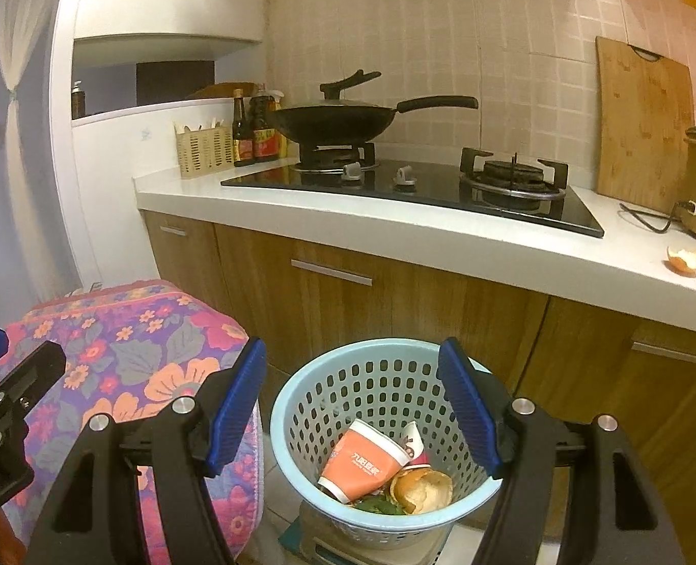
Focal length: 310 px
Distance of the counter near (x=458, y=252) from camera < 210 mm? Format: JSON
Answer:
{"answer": false}
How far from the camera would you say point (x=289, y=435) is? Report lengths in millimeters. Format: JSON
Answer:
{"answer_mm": 318}
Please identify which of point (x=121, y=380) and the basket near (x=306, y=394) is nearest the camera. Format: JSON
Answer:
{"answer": "point (x=121, y=380)"}
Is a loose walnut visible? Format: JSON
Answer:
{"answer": false}
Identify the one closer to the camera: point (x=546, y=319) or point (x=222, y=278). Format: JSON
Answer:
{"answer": "point (x=546, y=319)"}
